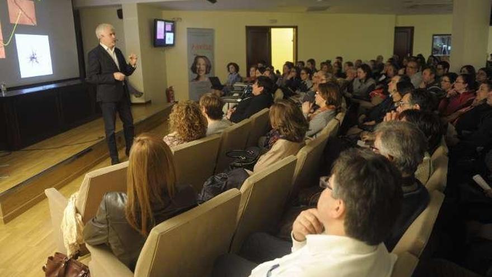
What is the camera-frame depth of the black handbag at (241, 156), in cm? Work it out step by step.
Opposite edges: (227, 156), (261, 150)
Physical size across the line of sight: about 26.6 cm
Size in pixels = sqrt((261 - 227)^2 + (156 - 150)^2) = 35 px
Focal length: about 390 px
Distance = focal length * physical size / size in pixels = 390 * 26.6 / 35 = 296.4 cm
